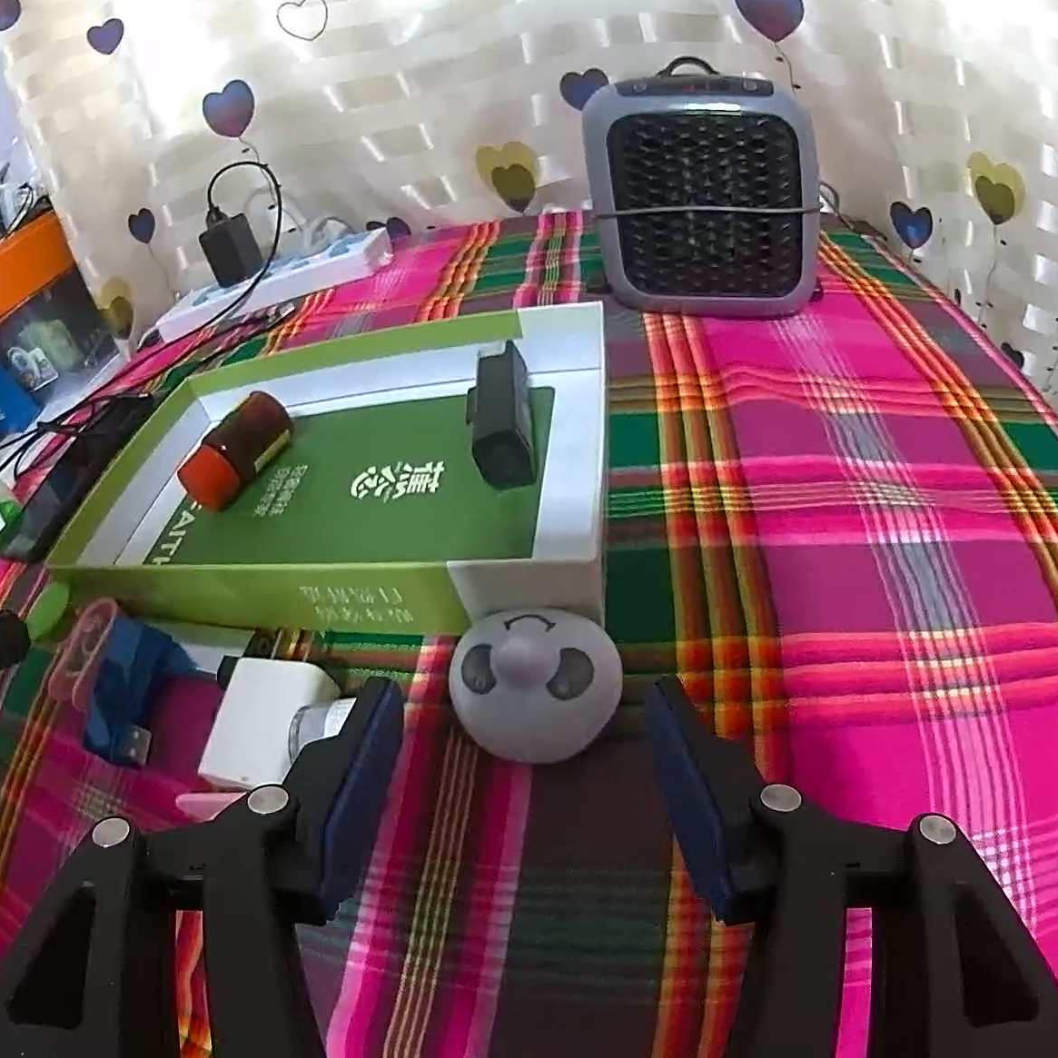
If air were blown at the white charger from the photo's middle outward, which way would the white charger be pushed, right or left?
left
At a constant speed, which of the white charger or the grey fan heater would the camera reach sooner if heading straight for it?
the white charger
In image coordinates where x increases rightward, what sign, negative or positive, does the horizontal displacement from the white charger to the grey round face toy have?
positive
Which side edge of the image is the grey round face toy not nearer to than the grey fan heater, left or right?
right
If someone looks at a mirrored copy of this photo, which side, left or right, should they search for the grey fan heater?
left
